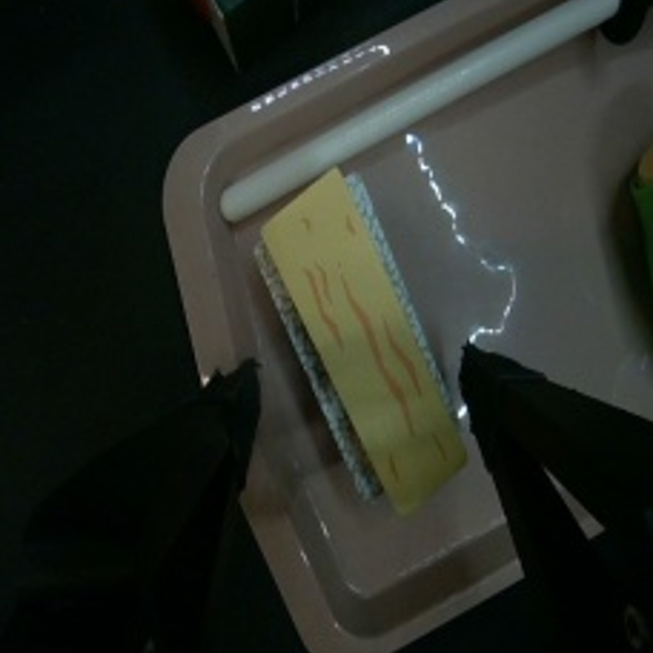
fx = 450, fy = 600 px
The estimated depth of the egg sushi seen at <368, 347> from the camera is 0.12 m.
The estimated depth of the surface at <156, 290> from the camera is 0.15 m.
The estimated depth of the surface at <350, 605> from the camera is 0.16 m.
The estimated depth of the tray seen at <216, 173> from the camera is 0.14 m.
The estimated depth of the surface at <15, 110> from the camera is 0.14 m.
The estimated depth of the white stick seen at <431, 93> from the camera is 0.14 m.
